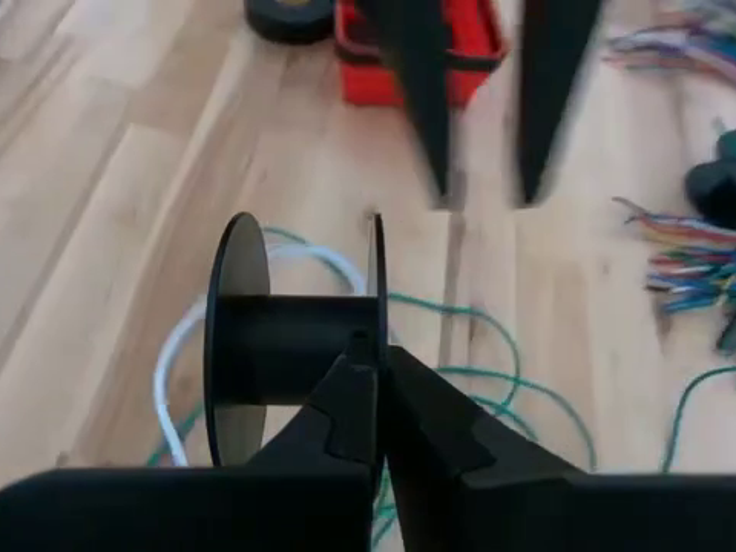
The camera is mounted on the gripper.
From the viewpoint of this photo, the black spool at (292, 338) is eleven centimetres away.
For the point at (373, 118) versus the point at (124, 204), closer to the camera is the point at (124, 204).
Relative to the camera, the point at (565, 385) sits at a depth of twenty-eight centimetres.
The point at (279, 74) lies at roughly thirty-seven centimetres from the camera.
Seen from the camera, the point at (460, 322) lies at a depth of twenty-nine centimetres.
